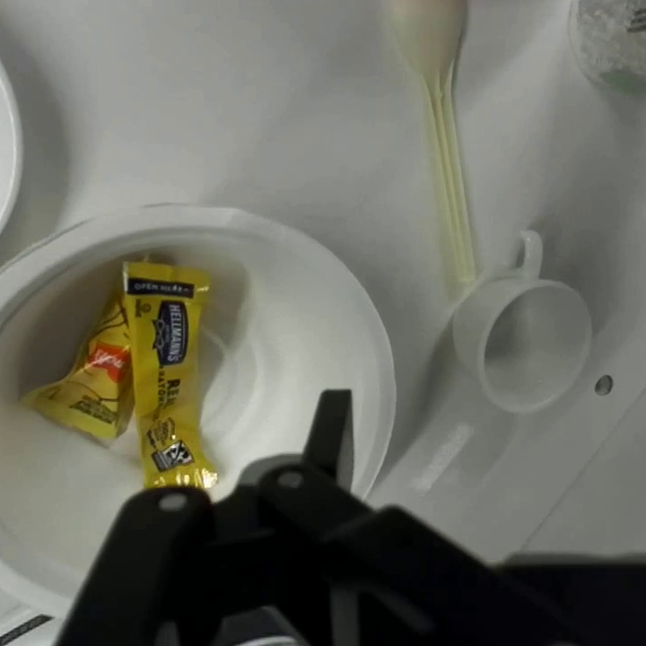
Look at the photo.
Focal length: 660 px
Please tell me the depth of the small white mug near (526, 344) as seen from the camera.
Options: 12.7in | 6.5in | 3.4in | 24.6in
12.7in

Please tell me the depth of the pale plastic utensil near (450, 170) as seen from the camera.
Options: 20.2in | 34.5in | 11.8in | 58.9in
11.8in

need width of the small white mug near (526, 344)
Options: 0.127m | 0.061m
0.061m

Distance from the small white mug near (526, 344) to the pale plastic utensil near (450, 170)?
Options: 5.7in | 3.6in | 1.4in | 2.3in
3.6in

